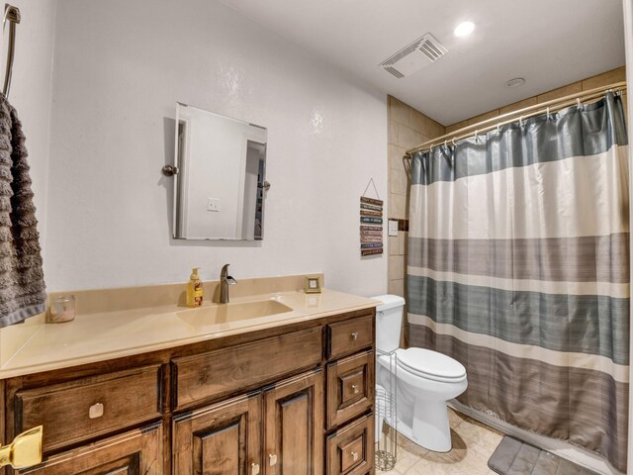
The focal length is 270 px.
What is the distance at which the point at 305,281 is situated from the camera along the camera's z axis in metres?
1.58

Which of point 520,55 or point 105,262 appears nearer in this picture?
point 105,262

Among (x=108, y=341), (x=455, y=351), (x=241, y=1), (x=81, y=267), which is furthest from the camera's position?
(x=455, y=351)

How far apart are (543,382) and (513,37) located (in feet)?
6.72

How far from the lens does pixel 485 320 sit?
1873mm

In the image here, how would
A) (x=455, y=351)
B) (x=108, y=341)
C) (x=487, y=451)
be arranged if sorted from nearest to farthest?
(x=108, y=341) < (x=487, y=451) < (x=455, y=351)

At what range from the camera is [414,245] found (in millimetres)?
2270

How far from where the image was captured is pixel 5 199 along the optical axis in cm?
48

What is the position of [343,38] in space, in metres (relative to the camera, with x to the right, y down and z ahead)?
(0.16, -1.18, 1.59)

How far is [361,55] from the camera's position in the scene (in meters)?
1.74

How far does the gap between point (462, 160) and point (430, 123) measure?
76cm

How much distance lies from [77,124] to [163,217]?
45cm

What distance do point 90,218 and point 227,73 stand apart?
3.08 feet

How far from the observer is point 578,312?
5.04 feet

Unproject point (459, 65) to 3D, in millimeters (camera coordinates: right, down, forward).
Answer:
(960, -1152, 1812)

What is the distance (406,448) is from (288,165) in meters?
1.86

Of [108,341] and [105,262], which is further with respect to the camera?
[105,262]

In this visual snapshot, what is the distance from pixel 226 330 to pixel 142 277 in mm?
552

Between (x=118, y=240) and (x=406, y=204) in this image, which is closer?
(x=118, y=240)

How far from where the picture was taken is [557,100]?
1.54 metres

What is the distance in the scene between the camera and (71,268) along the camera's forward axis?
1.02 meters

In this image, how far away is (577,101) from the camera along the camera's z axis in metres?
1.57

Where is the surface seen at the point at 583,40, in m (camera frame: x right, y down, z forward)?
(1.55, -1.15, 1.57)
